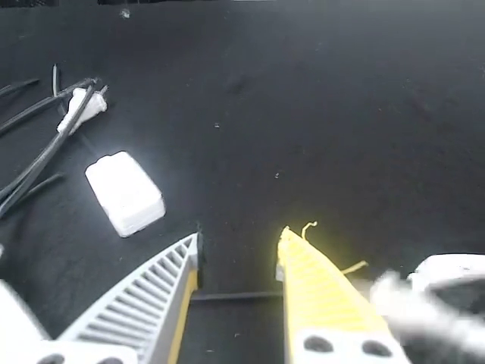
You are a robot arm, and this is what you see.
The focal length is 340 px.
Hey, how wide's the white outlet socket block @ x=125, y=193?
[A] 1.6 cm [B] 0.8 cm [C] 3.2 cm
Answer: C
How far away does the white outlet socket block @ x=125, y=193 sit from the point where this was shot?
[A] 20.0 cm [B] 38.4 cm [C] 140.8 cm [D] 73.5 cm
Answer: A
